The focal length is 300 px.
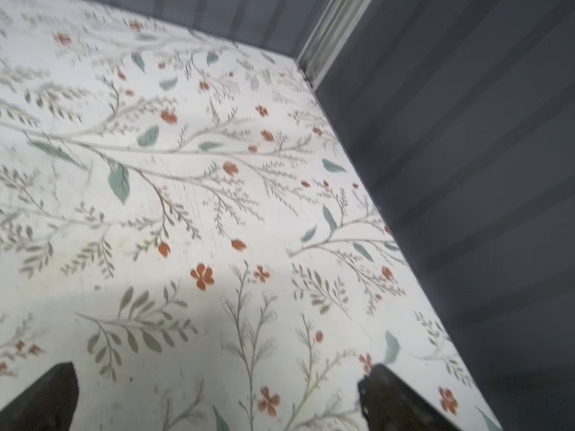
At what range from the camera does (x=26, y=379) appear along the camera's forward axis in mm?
115

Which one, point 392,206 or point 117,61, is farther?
point 392,206

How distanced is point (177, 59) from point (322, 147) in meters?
0.191

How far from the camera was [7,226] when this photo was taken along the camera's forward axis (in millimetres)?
140

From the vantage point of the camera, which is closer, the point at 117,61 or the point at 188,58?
the point at 117,61

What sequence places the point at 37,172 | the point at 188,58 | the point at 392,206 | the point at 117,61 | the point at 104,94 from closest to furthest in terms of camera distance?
the point at 37,172, the point at 104,94, the point at 117,61, the point at 188,58, the point at 392,206

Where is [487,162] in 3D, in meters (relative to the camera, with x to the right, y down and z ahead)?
(0.184, -0.048, 0.331)

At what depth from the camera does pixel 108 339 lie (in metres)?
0.143

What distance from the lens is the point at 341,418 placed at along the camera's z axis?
0.194 meters

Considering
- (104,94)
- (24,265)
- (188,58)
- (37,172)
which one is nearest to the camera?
(24,265)

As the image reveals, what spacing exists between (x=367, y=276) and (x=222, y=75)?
0.258 m

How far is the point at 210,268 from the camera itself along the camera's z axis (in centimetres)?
19.9

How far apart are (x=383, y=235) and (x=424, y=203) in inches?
3.45

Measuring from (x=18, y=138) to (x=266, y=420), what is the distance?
235 mm

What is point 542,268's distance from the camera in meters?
0.300

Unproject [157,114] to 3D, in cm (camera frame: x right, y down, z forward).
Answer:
(-12.0, -8.7, 25.2)

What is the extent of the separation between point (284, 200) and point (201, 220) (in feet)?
0.288

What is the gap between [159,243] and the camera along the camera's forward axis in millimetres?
188

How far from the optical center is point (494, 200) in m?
0.327

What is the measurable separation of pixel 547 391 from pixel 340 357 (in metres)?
0.193

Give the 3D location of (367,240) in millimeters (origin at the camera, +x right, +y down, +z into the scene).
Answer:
(72, 22, 305)

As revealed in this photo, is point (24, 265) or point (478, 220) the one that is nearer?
point (24, 265)

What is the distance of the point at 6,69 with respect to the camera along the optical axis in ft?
0.629
